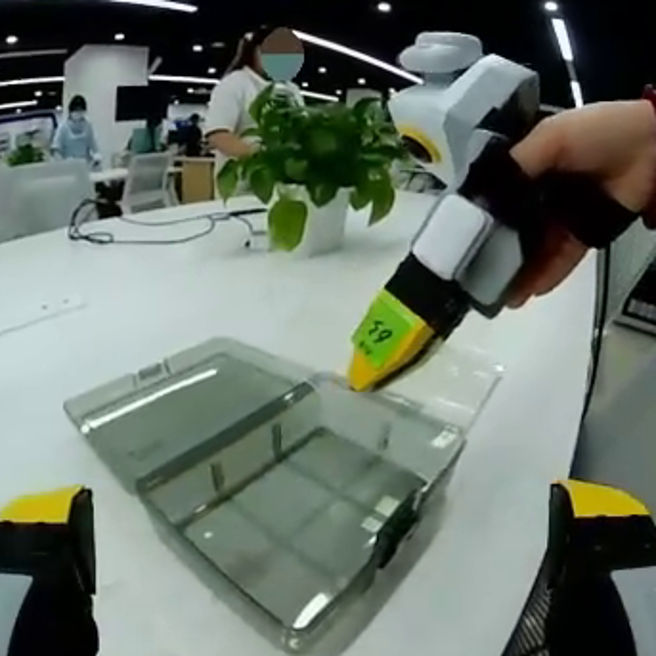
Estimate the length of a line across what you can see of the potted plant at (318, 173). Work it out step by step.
Actual size ~ 29.8 cm
Edges: (225, 162), (391, 182)
Size in the image = sqrt((391 - 225)**2 + (182 - 162)**2) = 167 px
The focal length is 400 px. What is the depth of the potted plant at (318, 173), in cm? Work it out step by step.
Distance from the camera = focal length * actual size / size in the image = 400 * 29.8 / 167 = 71.4 cm
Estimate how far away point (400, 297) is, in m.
0.17
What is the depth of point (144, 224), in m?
0.96
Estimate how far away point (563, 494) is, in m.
0.09
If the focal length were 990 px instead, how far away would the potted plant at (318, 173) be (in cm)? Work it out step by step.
Distance from the camera = focal length * actual size / size in the image = 990 * 29.8 / 167 = 176.7 cm
